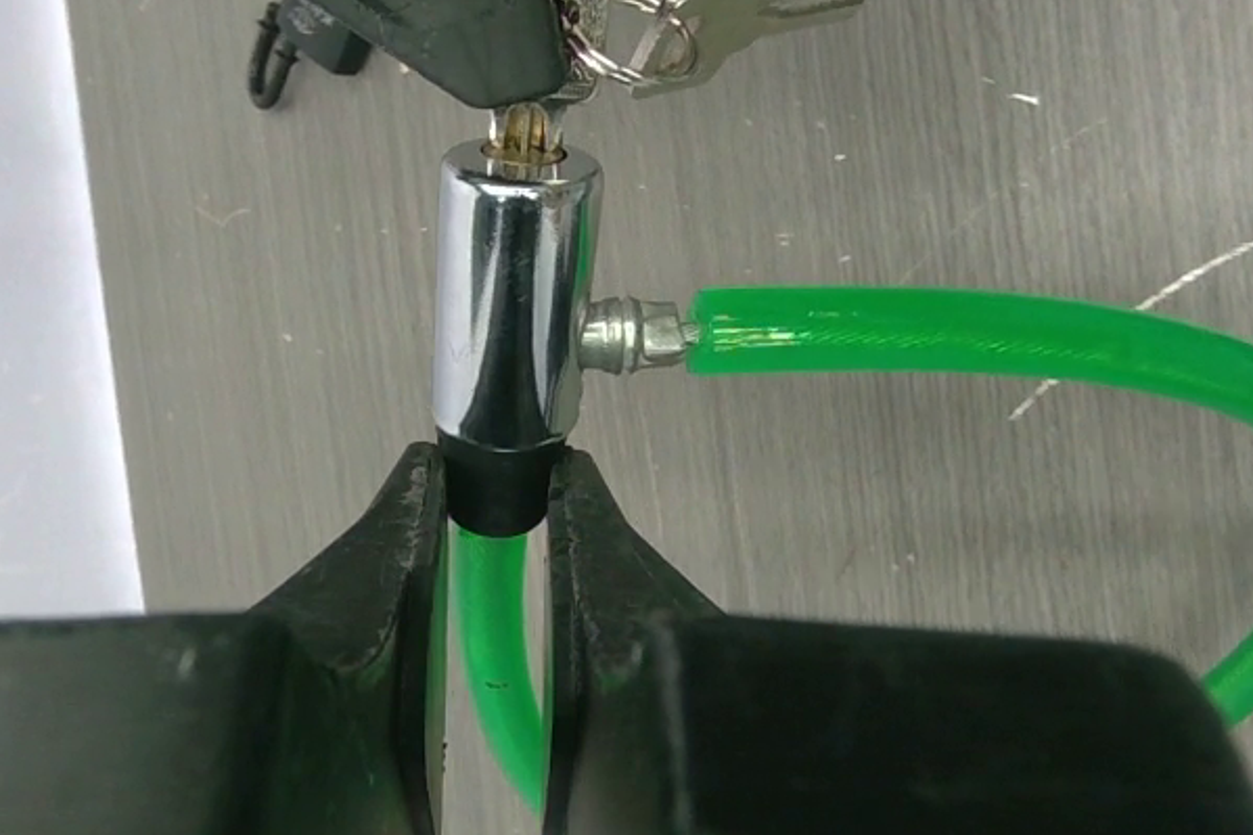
Is the chrome cylinder less wide than 30 millimetres? Answer in JSON.
Answer: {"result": true}
Which direction in the image, down or up, should the chrome cylinder be moved toward the key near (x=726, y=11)? Answer in JSON.
Answer: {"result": "up"}
I'm trying to figure out the layout here. Is the key on the left or the right of the chrome cylinder in the photo? Answer in JSON.
Answer: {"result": "right"}
